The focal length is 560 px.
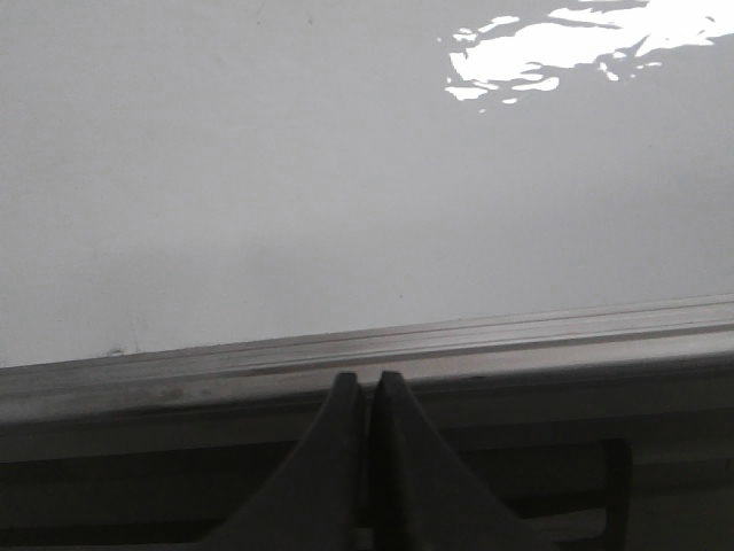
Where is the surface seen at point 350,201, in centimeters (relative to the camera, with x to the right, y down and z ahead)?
(-0.6, -1.8, 19.3)

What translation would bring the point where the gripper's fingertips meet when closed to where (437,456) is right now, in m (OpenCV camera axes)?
(0.011, -0.004, -0.034)

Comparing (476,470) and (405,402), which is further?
(476,470)

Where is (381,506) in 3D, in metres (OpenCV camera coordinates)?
(0.002, 0.041, 0.092)

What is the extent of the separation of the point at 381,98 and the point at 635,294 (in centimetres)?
10.4

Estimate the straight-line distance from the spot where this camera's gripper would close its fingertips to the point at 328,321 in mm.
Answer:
74

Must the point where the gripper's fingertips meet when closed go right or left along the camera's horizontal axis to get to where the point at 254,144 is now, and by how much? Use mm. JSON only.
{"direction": "left", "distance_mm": 40}

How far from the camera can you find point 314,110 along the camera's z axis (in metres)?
0.200

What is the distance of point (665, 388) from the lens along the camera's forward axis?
6.45 inches

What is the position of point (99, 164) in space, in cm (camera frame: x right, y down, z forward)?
(-9.9, -3.3, 21.1)

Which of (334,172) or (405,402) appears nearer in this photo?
(405,402)

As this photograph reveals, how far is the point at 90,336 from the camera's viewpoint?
0.203 meters

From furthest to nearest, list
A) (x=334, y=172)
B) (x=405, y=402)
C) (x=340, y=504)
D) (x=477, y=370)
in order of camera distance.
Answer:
(x=334, y=172) > (x=477, y=370) > (x=405, y=402) > (x=340, y=504)

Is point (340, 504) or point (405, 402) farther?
point (405, 402)

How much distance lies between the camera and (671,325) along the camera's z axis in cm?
17.0

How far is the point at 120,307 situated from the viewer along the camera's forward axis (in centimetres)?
20.2

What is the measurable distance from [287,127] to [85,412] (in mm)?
117

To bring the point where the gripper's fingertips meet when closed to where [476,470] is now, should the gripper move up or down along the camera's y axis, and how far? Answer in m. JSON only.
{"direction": "down", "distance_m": 0.035}

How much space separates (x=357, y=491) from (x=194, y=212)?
5.40 inches

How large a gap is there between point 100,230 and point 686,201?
197mm

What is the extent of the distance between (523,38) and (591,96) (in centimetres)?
3.0

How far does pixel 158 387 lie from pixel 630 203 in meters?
0.162

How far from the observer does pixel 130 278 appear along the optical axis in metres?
0.203

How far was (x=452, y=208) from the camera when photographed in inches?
7.33

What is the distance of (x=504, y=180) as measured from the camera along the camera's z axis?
0.604 feet

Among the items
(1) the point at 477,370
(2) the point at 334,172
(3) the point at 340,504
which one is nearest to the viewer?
(3) the point at 340,504

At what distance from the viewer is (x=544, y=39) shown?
0.188 metres
